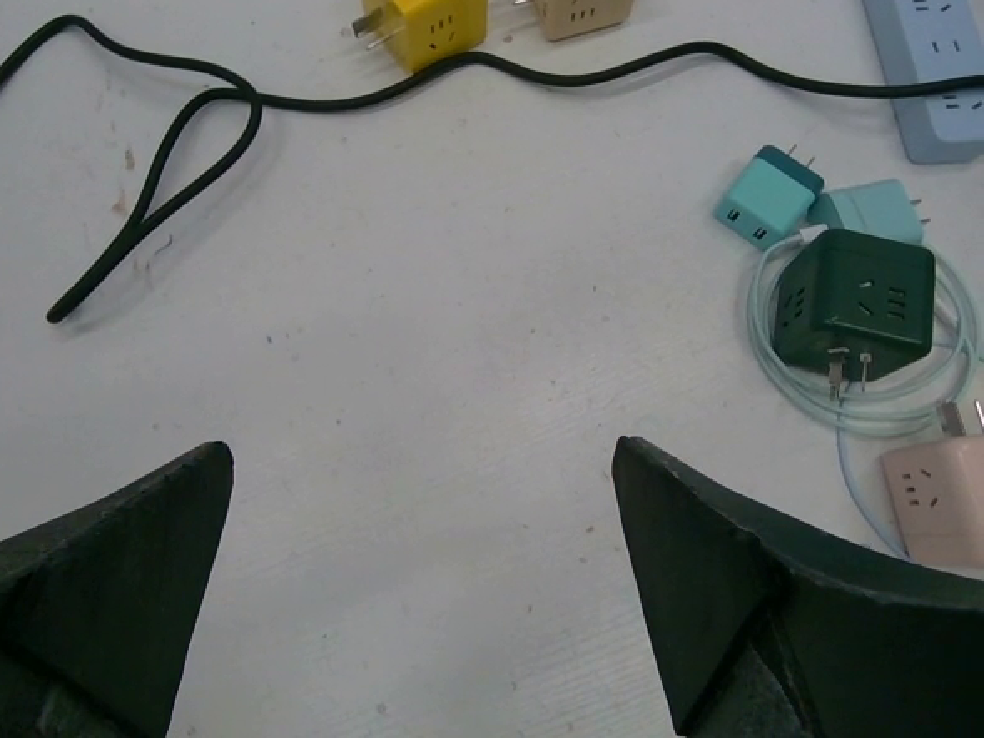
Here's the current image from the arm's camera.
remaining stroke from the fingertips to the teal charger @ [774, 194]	0.220 m
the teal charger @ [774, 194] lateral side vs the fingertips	right
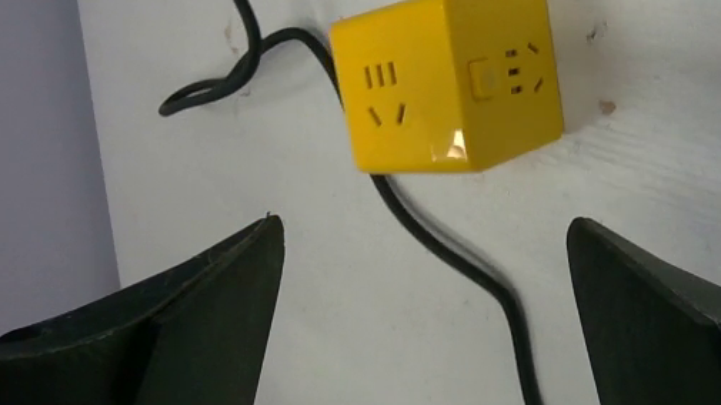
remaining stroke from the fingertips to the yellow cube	0.055 m
